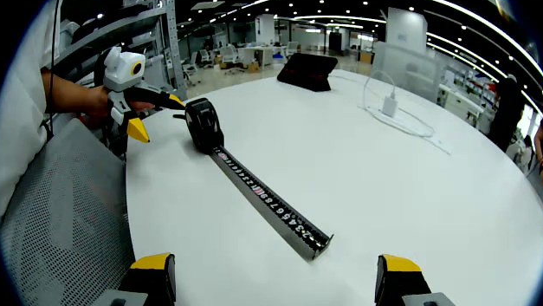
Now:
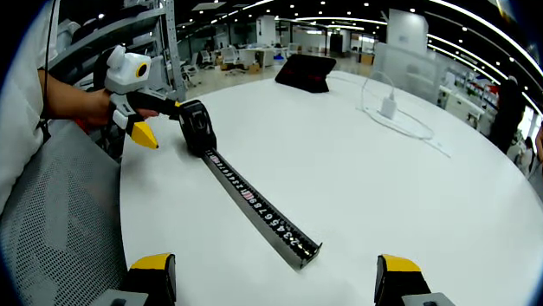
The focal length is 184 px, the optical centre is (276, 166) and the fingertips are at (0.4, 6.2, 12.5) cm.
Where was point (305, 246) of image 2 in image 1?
[316, 238]
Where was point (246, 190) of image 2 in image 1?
[256, 185]
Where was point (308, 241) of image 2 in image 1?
[319, 233]
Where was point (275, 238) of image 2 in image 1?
[287, 231]
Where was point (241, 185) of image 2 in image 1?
[251, 181]
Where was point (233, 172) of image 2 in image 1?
[242, 168]
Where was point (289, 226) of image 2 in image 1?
[301, 220]
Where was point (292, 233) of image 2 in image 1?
[303, 226]
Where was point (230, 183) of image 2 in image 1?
[240, 179]
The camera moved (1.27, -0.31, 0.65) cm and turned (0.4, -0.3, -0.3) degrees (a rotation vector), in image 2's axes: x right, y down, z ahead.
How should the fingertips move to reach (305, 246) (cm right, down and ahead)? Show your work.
Same point in image 1: (316, 238)
Lens distortion: too large to triangulate
Depth ≈ 15.6 cm
Right of the camera ≈ 2.7 cm
Down from the camera ≈ 7.4 cm
From the fingertips = (right, down, depth) - fingertips = (2.7, 7.4, 15.6) - (0.4, 6.2, 12.5) = (2.3, 1.2, 3.1) cm
Between the fingers? no
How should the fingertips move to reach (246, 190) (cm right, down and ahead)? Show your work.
Same point in image 1: (256, 185)
Lens distortion: small
With the camera's turn undone = (256, 185) rotated by (-0.4, 0.3, 0.3) degrees = (257, 186)
Parallax in x = 257 - 246 = 11 px
Pixels from centre = 257 - 276 = -19 px
Depth = (focal length * move right - pixels from centre * move ahead) / parallax = (184 * 1.27 - (-19) * 0.65) / 11 = (233.68 - (-12.35)) / 11 = 246.03 / 11 = 22.4 cm
Right of the camera = (x - centre x) * depth / focal length = (246 - 276) * 22.4 / 184 = -3.7 cm
Down from the camera = (y - centre y) * depth / focal length = (190 - 166) * 22.4 / 184 = 2.9 cm
From the fingertips = (right, down, depth) - fingertips = (-3.7, 2.9, 22.4) - (0.4, 6.2, 12.5) = (-4.1, -3.3, 9.9) cm
Between the fingers? no
